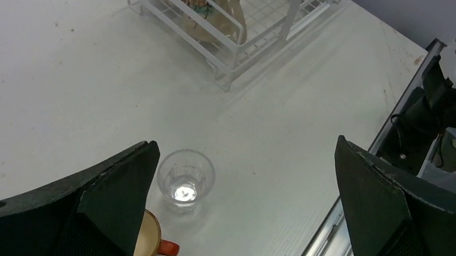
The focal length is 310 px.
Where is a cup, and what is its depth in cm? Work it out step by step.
Location: (186, 174)
Endpoints: (166, 157), (205, 196)
Size in the image = √((205 - 166)² + (196 - 157)²) = 55 px
Real size ≈ 7.1 cm
Distance = focal length · real size / size in the image = 310 · 7.1 / 55 = 40.0 cm
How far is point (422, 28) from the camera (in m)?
0.73
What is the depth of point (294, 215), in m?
0.42
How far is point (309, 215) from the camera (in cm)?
42.4
